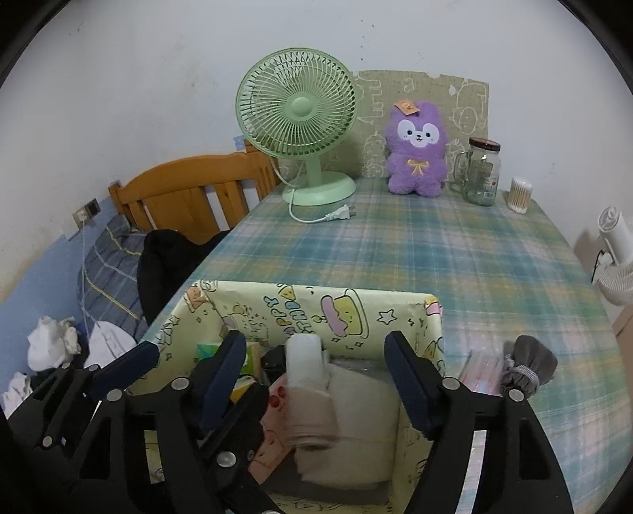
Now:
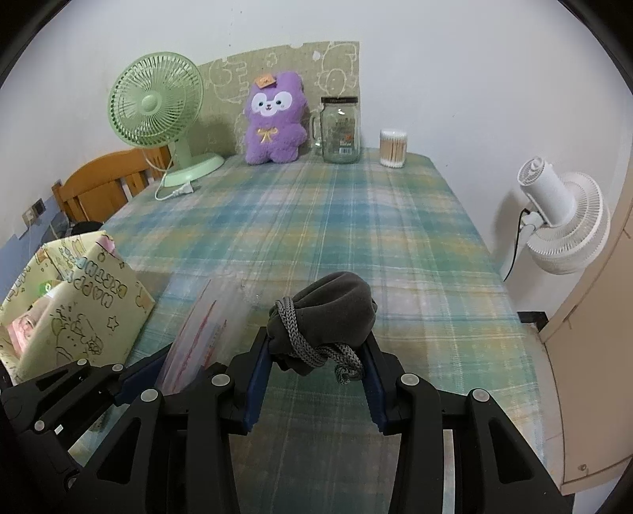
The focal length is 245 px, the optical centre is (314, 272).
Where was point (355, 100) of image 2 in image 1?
[498, 148]
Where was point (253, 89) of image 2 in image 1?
[396, 113]
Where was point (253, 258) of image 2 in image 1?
[482, 309]
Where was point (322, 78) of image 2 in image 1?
[456, 114]
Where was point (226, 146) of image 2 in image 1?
[351, 167]
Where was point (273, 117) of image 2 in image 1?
[424, 150]
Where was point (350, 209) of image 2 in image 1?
[522, 262]
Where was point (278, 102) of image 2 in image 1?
[427, 134]
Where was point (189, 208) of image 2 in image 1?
[365, 240]
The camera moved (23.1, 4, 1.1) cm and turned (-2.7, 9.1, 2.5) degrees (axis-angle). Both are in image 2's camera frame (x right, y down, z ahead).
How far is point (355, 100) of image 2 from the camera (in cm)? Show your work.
Same point in image 1: (498, 148)
Lens distortion: too large to triangulate
Depth by eye ~ 37.2 cm
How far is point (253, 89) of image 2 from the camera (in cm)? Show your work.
Same point in image 1: (396, 113)
Lens distortion: too large to triangulate
Depth by eye ~ 42.3 cm
